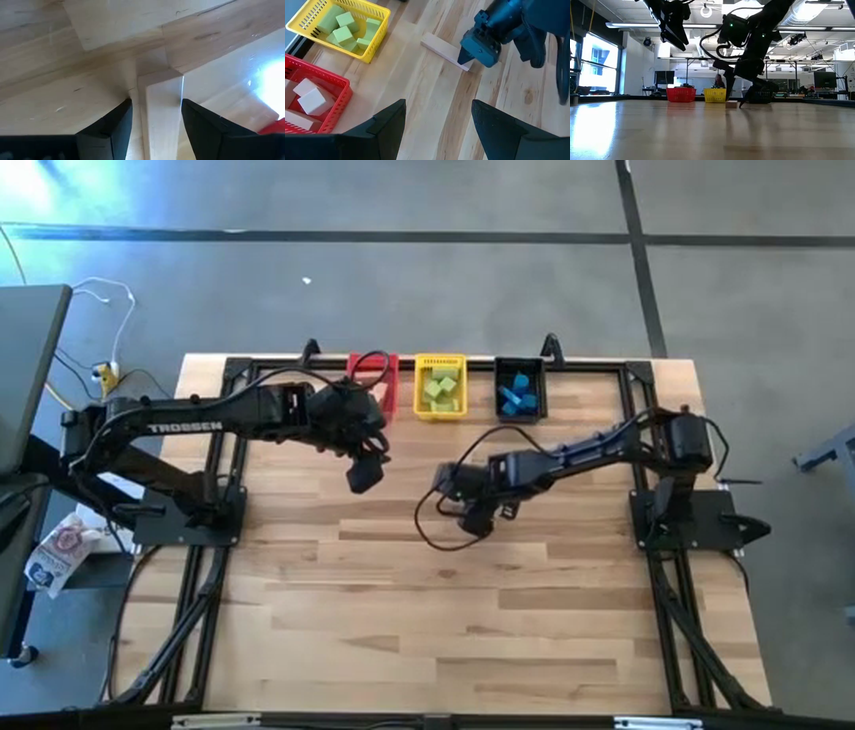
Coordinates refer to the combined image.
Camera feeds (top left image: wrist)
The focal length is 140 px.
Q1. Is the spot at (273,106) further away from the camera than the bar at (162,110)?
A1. Yep

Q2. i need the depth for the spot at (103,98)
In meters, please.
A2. Somewhere near 0.094 meters.

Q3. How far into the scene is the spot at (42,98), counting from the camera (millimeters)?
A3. About 78 millimeters from the camera.

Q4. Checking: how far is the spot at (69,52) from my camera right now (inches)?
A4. The camera is 2.9 inches from the spot at (69,52).

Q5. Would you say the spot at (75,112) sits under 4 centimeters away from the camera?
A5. Nope

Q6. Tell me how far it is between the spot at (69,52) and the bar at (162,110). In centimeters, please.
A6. Roughly 6.9 centimeters in a straight line.

